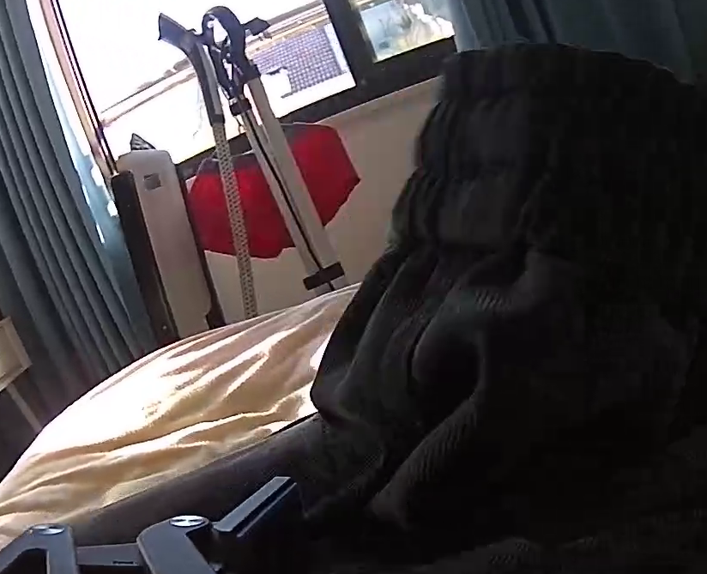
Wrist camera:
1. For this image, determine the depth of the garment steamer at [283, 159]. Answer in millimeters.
Around 1221 mm.
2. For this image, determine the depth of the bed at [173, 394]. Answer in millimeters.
Around 548 mm.
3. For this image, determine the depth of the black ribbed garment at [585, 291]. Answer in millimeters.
Around 114 mm.
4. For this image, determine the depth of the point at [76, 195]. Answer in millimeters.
Around 1728 mm.
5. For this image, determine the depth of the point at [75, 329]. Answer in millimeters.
Around 1818 mm.
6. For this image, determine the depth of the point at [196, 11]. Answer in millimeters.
Around 1883 mm.
